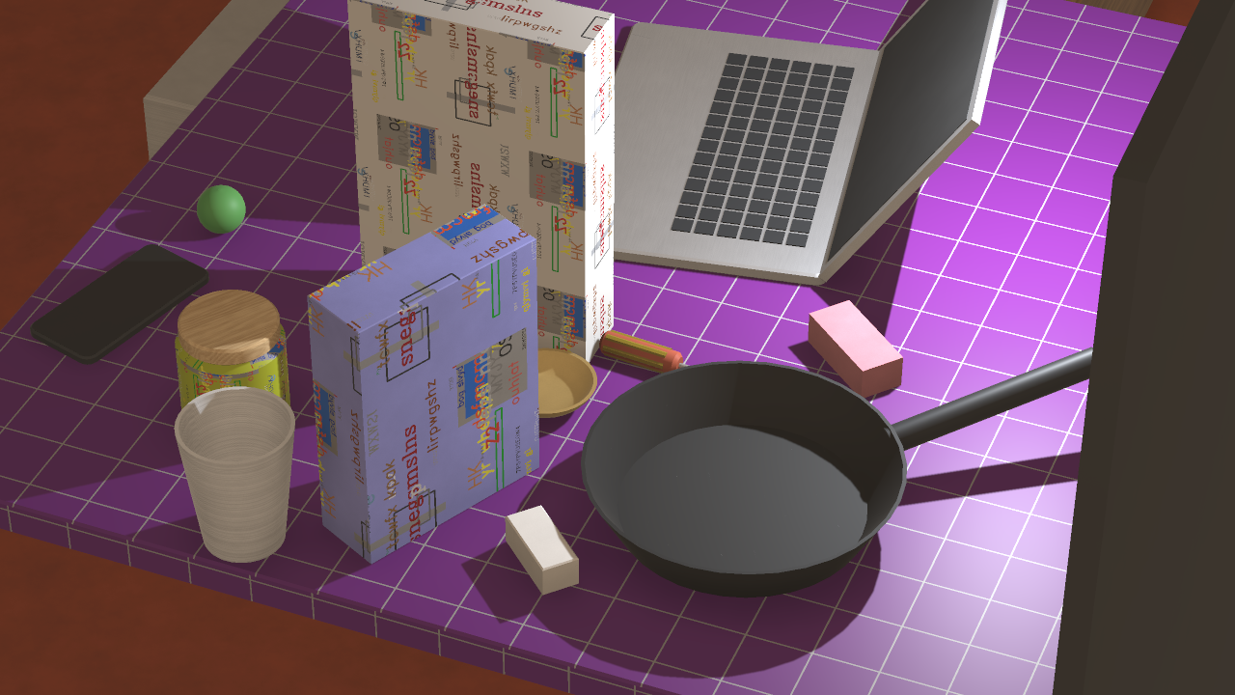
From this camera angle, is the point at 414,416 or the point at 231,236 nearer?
the point at 414,416

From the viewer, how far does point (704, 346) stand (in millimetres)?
2681

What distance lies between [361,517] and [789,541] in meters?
0.31

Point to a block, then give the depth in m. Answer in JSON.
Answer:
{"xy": [542, 549], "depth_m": 2.456}

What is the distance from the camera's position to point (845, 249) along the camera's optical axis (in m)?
2.71

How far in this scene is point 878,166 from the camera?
2.76 meters

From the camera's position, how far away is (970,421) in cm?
254.2

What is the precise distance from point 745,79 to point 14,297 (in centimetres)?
130.9

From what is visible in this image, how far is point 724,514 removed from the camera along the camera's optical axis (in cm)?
251.9

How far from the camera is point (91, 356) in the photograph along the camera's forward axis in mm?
2655

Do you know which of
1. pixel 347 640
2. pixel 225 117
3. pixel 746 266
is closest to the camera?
pixel 746 266

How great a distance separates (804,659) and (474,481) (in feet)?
0.95

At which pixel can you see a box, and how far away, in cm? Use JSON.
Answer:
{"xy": [493, 138], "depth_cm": 255.4}

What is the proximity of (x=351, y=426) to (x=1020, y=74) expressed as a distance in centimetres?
83.6

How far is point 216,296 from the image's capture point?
101.36 inches

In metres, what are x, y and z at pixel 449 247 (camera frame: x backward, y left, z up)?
(-2.421, 0.120, 0.071)

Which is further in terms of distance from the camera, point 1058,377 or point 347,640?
point 347,640

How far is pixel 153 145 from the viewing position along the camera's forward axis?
12.979ft

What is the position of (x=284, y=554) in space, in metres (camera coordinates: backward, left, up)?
(-2.490, 0.244, -0.151)
